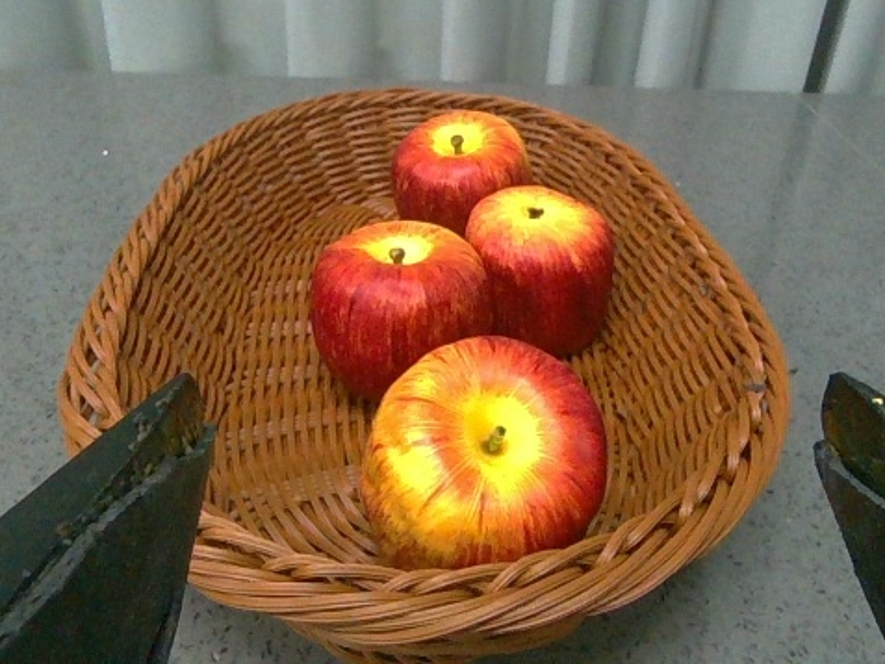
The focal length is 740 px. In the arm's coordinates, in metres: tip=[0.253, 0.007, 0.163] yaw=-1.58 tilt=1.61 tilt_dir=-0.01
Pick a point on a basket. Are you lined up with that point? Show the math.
Basket: at (140, 312)
Spot straight below the gripper: below the image
Error right in the image ≈ -0.113 m
Error up in the image ≈ 0.146 m
Image right, in the arm's axes = (cos(yaw), sin(yaw)) = (cos(-1.58), sin(-1.58)) = (-0.009, -1.000)
Image up, in the arm's axes = (-sin(yaw), cos(yaw)) = (1.000, -0.009)
Move = error right × image right + error up × image up = -0.113 × (-0.009, -1.000) + 0.146 × (1.000, -0.009) = (0.147, 0.112) m
Goal = tip + move = (0.253, 0.007) + (0.147, 0.112) = (0.400, 0.119) m
Length of the move = √(0.147² + 0.112²) = 0.185 m
Lined up (within 0.02 m)? 0.185 ≥ 0.02, so no
